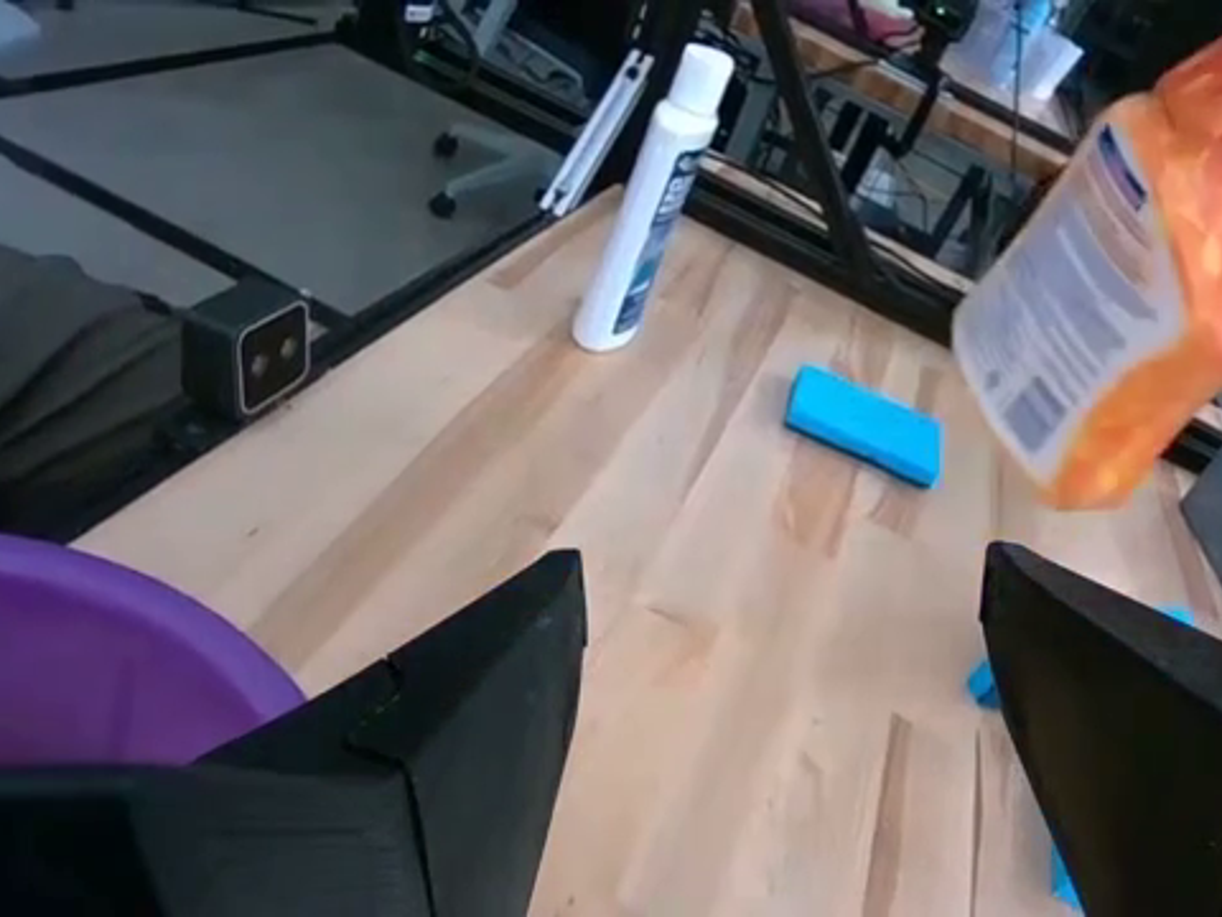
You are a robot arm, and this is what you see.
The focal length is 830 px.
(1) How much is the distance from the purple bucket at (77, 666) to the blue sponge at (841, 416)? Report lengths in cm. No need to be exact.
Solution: Close to 43 cm.
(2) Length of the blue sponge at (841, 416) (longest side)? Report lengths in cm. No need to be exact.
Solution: I'd put the blue sponge at (841, 416) at 10 cm.
